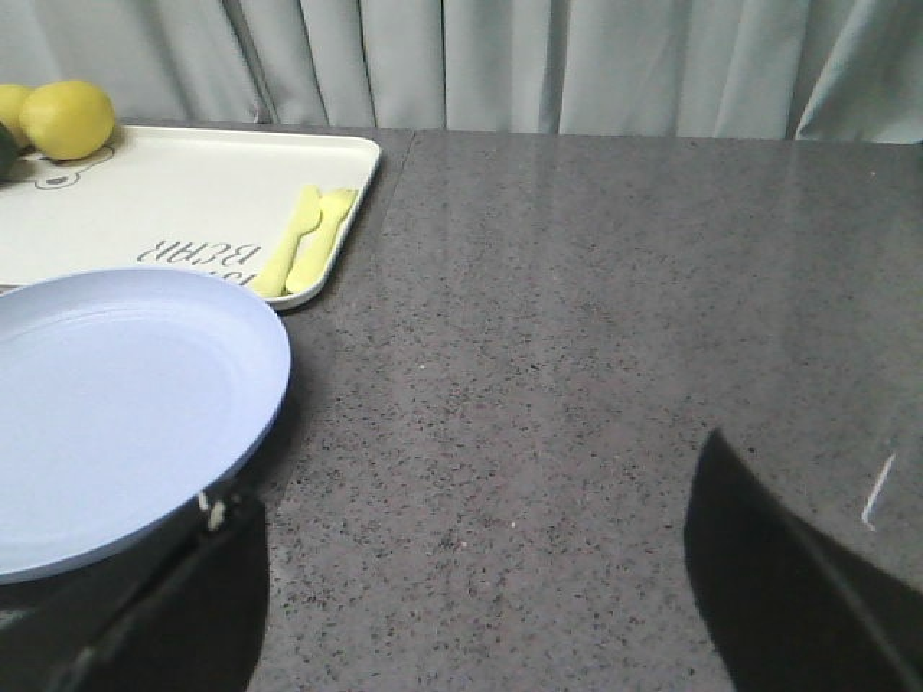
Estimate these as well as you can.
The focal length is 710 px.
The plate located at [146, 374] sits on which side of the fingers, left or right?
=> Left
From the fingertips, how far forward (along the gripper axis) is the plate located at [146, 374], in mm?
=> 285 mm
